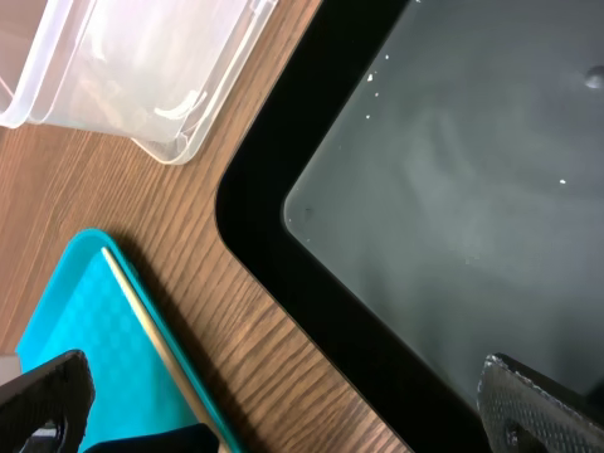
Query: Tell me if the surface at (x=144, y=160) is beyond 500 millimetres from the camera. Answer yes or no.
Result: no
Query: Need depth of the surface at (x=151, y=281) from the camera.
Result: ~278 millimetres
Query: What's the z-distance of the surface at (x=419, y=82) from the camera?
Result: ~183 millimetres
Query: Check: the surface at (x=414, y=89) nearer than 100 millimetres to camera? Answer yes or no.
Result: no
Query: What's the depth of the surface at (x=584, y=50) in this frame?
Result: ~151 millimetres
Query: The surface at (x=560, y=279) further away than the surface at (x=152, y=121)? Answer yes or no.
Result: no
